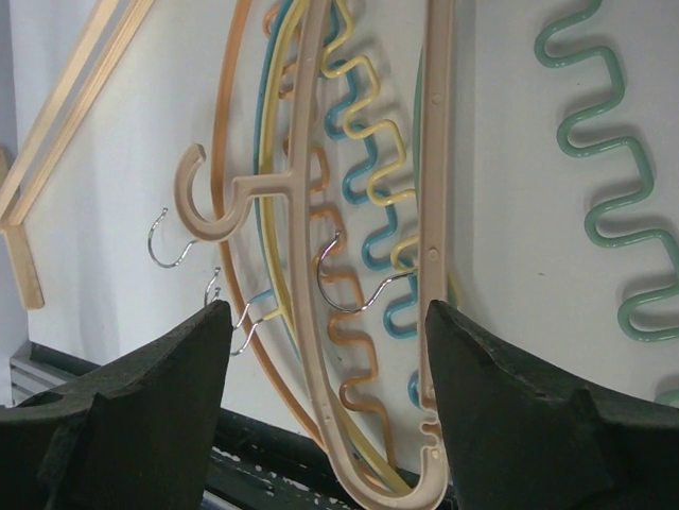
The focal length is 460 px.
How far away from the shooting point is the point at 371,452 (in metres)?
0.300

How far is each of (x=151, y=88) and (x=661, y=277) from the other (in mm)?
455

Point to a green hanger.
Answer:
[633, 238]

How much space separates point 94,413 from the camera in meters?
0.063

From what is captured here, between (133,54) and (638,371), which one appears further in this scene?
(133,54)

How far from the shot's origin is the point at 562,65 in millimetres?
235

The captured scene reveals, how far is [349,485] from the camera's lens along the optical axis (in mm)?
294

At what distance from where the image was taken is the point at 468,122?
0.268 metres

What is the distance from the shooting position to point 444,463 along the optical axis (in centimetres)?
26.2

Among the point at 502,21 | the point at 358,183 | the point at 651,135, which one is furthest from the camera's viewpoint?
the point at 358,183

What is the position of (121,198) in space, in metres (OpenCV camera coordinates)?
(-0.242, -0.063, 0.503)

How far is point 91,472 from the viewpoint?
6.2cm

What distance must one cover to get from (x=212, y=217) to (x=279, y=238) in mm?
89

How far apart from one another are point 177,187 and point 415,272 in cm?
20.4

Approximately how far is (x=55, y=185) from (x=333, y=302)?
48.9cm

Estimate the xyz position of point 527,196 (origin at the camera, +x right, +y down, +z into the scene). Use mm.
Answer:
(103, -32, 252)

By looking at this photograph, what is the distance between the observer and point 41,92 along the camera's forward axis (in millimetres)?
607

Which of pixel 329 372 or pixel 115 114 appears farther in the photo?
pixel 115 114

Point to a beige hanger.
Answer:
(437, 159)
